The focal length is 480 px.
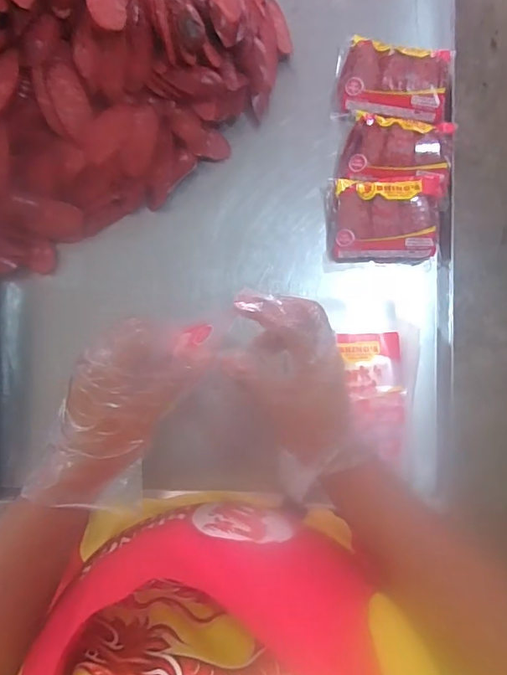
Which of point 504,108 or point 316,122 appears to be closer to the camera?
point 316,122

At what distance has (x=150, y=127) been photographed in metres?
0.554

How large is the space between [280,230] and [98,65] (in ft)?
0.893

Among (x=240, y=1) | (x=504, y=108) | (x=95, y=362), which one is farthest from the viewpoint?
(x=504, y=108)

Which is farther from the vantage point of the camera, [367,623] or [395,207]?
[395,207]

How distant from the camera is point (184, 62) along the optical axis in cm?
53.0

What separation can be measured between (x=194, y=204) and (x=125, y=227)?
93 millimetres

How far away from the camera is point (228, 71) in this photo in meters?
0.577

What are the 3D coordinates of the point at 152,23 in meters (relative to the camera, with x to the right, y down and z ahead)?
(-0.105, -0.330, 0.501)

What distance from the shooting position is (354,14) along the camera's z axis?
0.643m

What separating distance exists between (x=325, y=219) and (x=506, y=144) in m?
1.096

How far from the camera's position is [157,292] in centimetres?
60.5

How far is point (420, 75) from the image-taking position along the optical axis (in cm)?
58.3

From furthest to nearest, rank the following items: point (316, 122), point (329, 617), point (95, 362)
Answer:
1. point (316, 122)
2. point (95, 362)
3. point (329, 617)

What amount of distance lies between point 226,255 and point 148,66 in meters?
0.225

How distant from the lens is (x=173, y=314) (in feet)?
1.974

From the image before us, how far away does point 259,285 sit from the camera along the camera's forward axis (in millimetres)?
607

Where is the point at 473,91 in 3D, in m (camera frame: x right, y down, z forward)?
(0.673, -0.754, 1.442)

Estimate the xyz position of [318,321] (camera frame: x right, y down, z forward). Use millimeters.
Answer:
(57, -15, 419)

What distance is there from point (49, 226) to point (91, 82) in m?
0.172

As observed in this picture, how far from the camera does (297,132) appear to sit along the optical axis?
2.058ft

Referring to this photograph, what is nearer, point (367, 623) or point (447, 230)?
point (367, 623)

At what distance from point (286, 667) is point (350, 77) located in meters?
0.614
